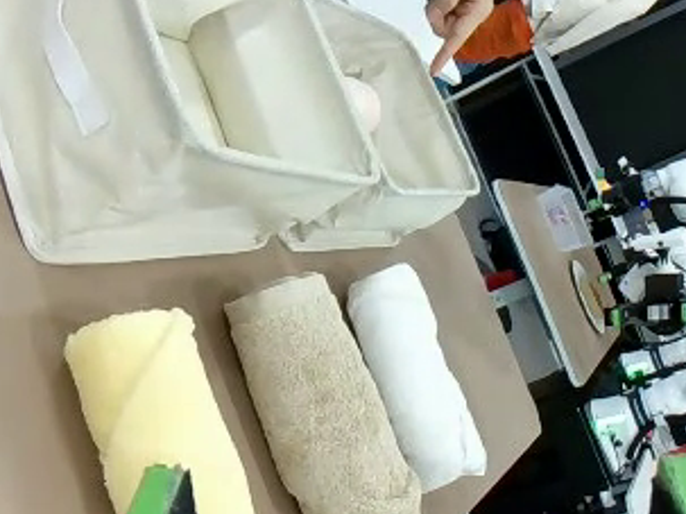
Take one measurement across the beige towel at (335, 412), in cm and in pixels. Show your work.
Real size ~ 8.9 cm
Endpoints: (268, 443), (377, 394)
Size in pixels = sqrt((377 - 268)**2 + (443 - 394)**2) = 120 px
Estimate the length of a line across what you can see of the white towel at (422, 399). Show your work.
Real size ~ 20.7 cm
Endpoints: (376, 275), (452, 478)
Size in pixels = sqrt((452 - 376)**2 + (478 - 275)**2) = 217 px
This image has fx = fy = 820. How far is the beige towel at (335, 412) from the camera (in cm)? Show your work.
Distance = focal length * real size / size in pixels = 820 * 8.9 / 120 = 60.8 cm
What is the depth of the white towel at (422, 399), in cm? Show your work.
Distance = focal length * real size / size in pixels = 820 * 20.7 / 217 = 78.2 cm
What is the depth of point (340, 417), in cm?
57.0
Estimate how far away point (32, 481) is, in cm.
39.2
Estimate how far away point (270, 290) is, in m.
0.579
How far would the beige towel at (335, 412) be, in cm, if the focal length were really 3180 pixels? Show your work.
Distance = focal length * real size / size in pixels = 3180 * 8.9 / 120 = 235.8 cm
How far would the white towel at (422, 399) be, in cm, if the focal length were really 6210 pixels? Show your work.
Distance = focal length * real size / size in pixels = 6210 * 20.7 / 217 = 592.4 cm
